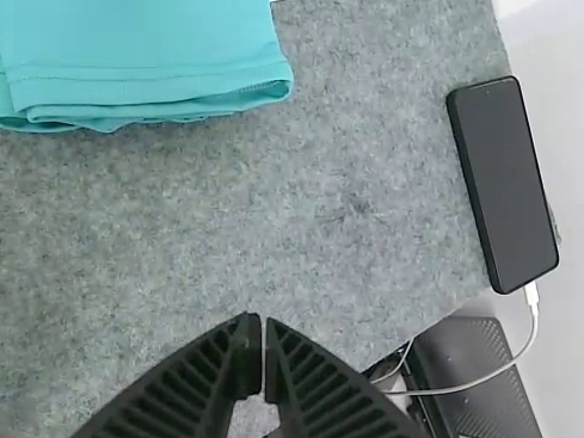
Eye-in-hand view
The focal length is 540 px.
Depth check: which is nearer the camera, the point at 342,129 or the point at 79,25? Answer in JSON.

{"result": "point at 79,25"}

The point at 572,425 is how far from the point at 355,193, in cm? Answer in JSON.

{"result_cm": 81.2}

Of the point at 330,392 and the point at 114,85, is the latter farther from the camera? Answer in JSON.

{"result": true}

